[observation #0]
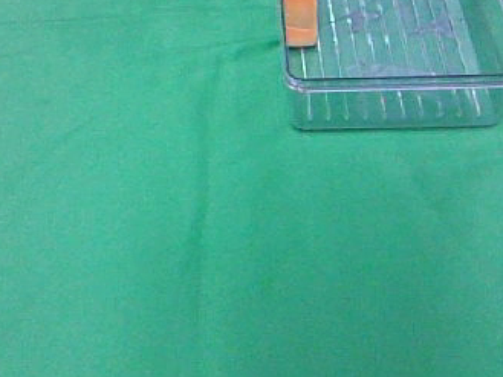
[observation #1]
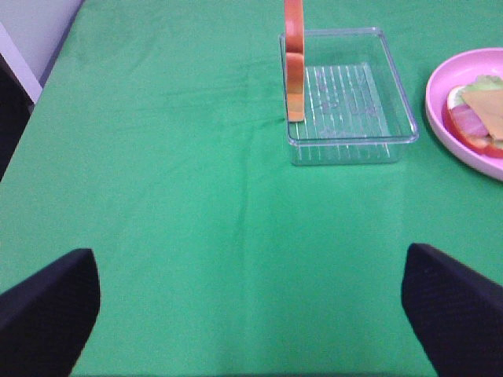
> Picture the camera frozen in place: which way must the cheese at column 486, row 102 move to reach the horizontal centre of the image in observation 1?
left
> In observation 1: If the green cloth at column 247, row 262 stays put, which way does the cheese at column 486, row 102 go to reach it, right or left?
left
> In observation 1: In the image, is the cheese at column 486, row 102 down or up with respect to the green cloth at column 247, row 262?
up
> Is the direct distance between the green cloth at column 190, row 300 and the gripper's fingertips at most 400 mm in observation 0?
yes
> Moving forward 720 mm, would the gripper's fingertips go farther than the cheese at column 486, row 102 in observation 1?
yes
